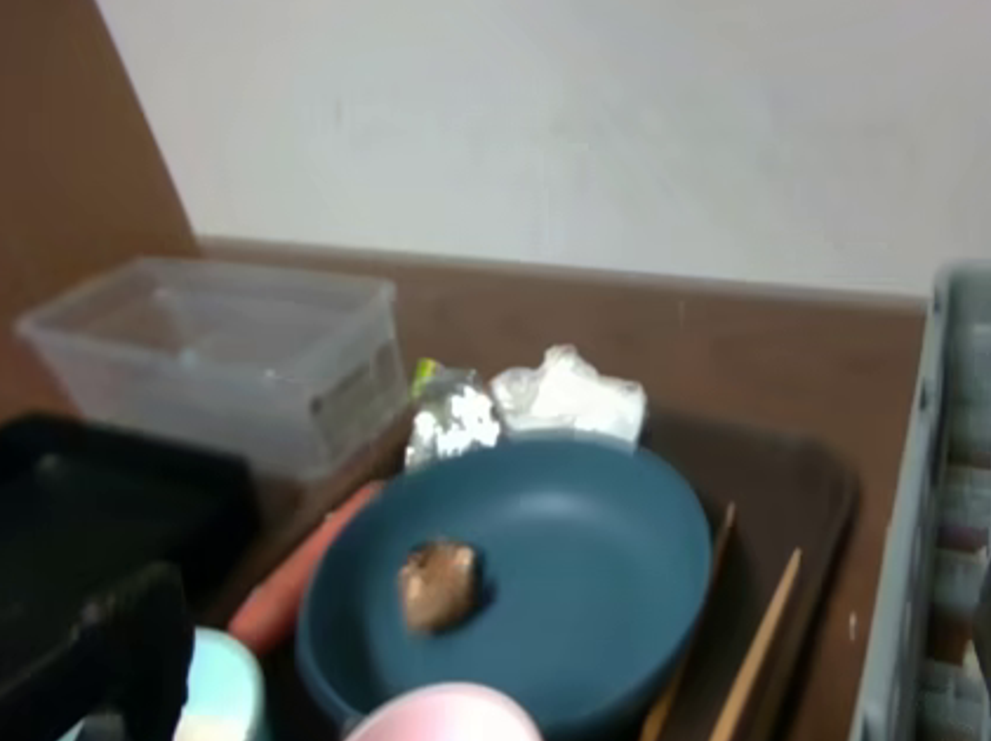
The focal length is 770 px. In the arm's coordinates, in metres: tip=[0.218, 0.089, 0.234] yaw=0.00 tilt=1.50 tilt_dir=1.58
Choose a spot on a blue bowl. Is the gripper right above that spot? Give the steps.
Blue bowl: at (577, 511)
Spot straight below the gripper: below the image
Error right in the image ≈ -0.046 m
Error up in the image ≈ 0.281 m
Image right, in the arm's axes = (cos(yaw), sin(yaw)) = (cos(0.00), sin(0.00)) = (1.000, 0.000)
Image up, in the arm's axes = (-sin(yaw), cos(yaw)) = (0.000, 1.000)
Move = error right × image right + error up × image up = -0.046 × (1.000, 0.000) + 0.281 × (0.000, 1.000) = (-0.046, 0.281) m
Target = tip + move = (0.218, 0.089) + (-0.046, 0.281) = (0.172, 0.370) m
Distance to move = √((-0.046)² + 0.281²) = 0.285 m
Lined up (within 0.02 m)? 0.285 ≥ 0.02, so no
